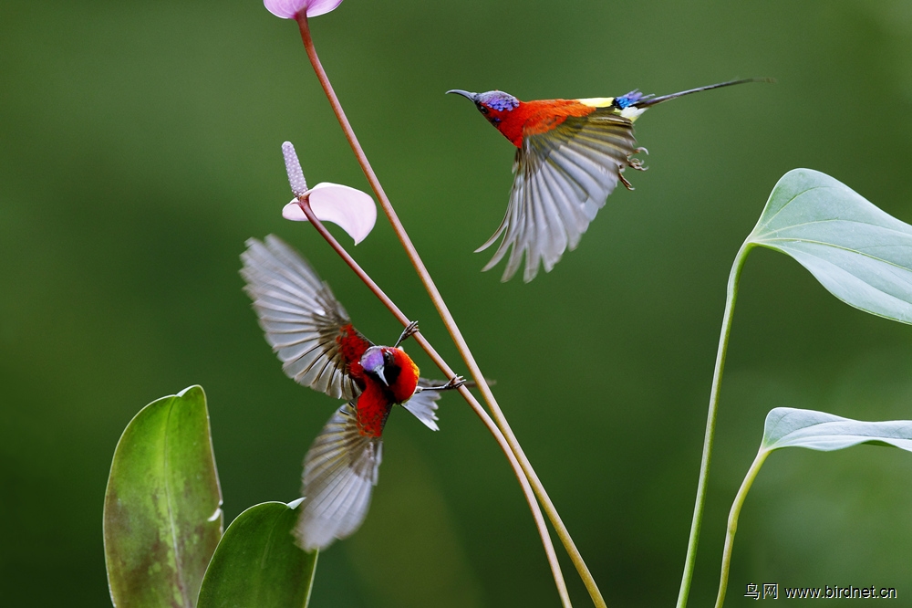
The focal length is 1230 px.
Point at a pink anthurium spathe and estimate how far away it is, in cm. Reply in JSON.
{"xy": [328, 201], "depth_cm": 50.3}
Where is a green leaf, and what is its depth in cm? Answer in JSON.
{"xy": [162, 505], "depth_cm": 50.0}
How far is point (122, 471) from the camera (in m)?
0.49
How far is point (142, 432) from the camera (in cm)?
50.0
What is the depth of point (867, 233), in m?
0.49
